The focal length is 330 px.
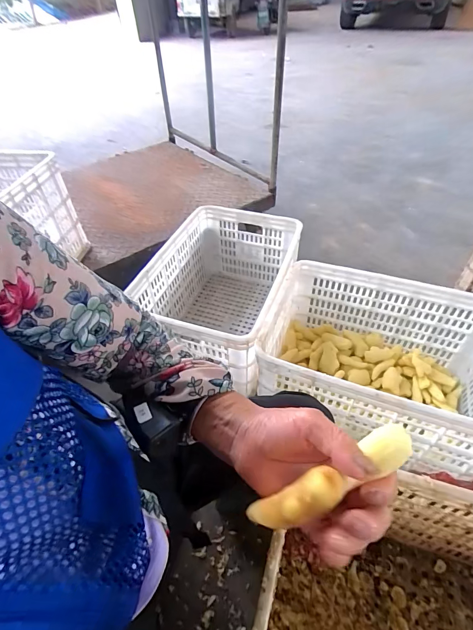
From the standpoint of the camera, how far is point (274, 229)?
106.5 centimetres

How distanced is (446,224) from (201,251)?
110.5 centimetres

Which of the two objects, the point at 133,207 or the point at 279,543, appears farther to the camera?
the point at 133,207

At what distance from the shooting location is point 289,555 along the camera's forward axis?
656 millimetres

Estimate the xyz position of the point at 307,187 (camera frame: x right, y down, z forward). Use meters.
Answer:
(0.365, -0.659, 1.704)

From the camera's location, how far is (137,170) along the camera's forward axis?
4.808 feet

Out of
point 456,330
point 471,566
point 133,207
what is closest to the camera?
point 471,566

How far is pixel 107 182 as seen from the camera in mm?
1379

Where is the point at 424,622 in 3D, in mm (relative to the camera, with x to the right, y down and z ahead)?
(332, 544, 584)

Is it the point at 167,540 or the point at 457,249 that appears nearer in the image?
the point at 167,540

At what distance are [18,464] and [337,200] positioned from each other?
1.70 meters

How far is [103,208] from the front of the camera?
124.0 centimetres

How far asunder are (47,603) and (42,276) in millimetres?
221

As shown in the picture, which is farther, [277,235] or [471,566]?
[277,235]

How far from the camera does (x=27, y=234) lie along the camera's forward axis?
0.24m

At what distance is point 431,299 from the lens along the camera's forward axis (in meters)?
0.81

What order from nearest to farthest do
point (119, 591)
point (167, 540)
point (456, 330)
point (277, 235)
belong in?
point (119, 591)
point (167, 540)
point (456, 330)
point (277, 235)

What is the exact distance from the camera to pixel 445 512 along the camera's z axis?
0.53 metres

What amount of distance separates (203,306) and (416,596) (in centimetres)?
89.2

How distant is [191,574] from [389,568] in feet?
1.27

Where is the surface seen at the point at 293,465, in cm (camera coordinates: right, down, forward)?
(4.6, 12.0, 26.3)

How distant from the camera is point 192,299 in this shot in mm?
1184

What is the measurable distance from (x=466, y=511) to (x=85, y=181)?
1551 millimetres
